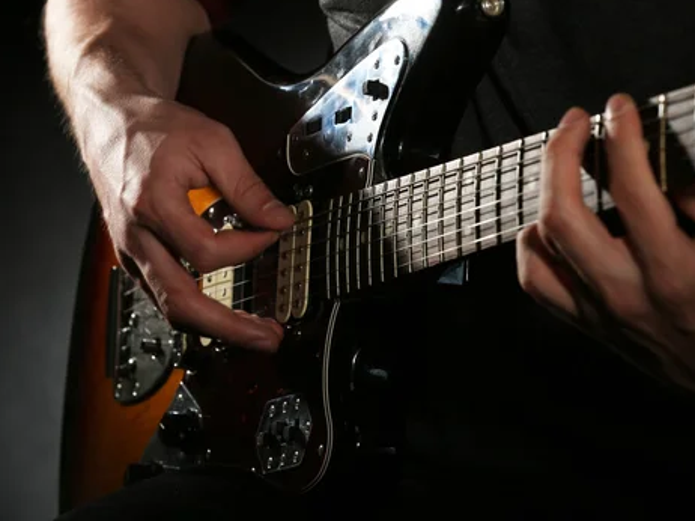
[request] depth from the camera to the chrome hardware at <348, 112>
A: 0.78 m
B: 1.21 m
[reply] B
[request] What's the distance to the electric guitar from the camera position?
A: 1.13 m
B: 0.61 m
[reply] A
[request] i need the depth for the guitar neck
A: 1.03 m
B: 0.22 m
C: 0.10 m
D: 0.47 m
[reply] A
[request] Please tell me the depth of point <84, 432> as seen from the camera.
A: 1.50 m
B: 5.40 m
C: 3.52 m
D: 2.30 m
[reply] A
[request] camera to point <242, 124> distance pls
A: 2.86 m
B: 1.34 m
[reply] B
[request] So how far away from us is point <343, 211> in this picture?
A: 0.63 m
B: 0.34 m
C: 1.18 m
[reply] C
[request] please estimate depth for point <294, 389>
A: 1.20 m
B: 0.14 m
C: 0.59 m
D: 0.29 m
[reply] A
